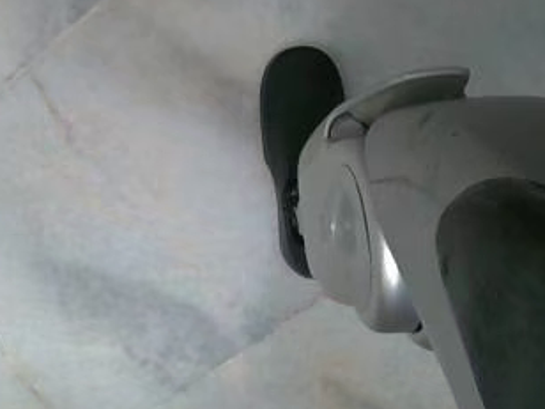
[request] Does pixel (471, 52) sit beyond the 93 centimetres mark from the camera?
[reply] no
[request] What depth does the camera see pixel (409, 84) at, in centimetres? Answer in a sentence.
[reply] From the viewpoint of this photo, pixel (409, 84) is 30.1 centimetres away.
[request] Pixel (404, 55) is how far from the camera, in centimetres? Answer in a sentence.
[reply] Pixel (404, 55) is at a depth of 61.1 centimetres.
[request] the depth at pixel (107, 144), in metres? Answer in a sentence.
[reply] The depth of pixel (107, 144) is 0.605 metres.
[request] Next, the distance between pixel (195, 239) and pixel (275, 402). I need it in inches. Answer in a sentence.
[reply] Between pixel (195, 239) and pixel (275, 402), the distance is 6.6 inches.
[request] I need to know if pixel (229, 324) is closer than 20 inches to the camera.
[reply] no
